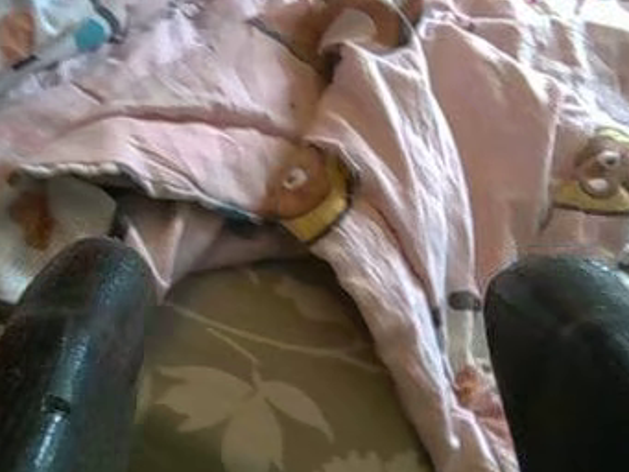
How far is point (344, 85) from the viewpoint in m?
0.433

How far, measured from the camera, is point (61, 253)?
0.098 meters

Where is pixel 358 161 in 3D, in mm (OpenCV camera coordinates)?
(22, -39, 395)

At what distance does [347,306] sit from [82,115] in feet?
0.592

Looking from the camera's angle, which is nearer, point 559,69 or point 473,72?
point 473,72

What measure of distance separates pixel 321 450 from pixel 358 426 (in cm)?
2.2

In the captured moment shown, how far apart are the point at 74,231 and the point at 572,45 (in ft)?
1.504

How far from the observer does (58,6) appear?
17.56 inches

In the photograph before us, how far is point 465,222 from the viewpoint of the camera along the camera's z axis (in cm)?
42.7

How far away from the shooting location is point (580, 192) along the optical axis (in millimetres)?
455

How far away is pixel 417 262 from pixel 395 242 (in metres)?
0.015

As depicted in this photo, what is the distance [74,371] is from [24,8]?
0.414 meters

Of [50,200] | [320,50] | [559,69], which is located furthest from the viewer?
[559,69]

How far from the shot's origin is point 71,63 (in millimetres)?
445

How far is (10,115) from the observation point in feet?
1.316

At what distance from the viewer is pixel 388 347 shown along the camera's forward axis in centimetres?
35.9

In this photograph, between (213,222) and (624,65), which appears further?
(624,65)

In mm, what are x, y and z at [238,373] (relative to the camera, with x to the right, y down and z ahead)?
(-39, 69, 373)

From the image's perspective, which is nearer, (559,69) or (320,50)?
(320,50)

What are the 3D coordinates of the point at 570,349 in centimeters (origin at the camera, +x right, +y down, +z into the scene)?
(2.7, 1.2, 8.0)

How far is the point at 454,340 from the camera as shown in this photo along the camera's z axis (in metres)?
0.397

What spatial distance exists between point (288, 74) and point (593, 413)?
42.1 cm

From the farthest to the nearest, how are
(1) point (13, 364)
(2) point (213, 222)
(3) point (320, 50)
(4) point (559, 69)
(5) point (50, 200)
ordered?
(4) point (559, 69) → (3) point (320, 50) → (2) point (213, 222) → (5) point (50, 200) → (1) point (13, 364)
